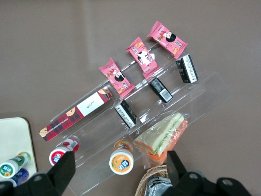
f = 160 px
**Question:** Looking down the gripper's axis, how far ahead of the tips is the orange-lidded cup at (121, 161) (millimeters)?
**Answer:** 183 millimetres

**Question:** How far ahead of the fingertips, along the gripper's axis, is the sandwich at (163, 136) (millimeters)?
**Answer:** 191 millimetres

**Question:** Which way in the onboard image, up or down, gets the tool pointing at the orange-lidded cup at (121, 161)?
**Answer:** Down

**Question:** Left/right offset of the orange-lidded cup at (121, 161) with respect to the end effector (millimeters)?
**Answer:** Left: 17 millimetres

**Question:** Should the hand be moved left or right to match up with the sandwich at (163, 136)?
**Answer:** Right

